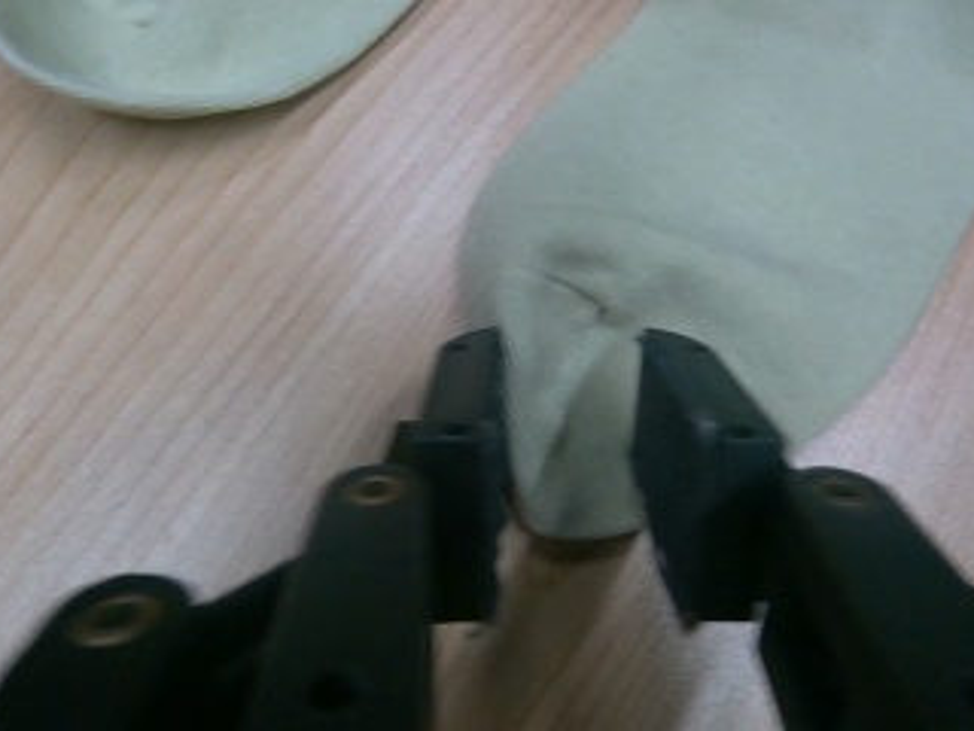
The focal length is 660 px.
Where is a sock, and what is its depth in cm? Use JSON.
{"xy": [728, 202], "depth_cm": 12.5}
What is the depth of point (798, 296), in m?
0.116
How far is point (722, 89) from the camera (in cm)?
13.4
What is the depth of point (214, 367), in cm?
11.4
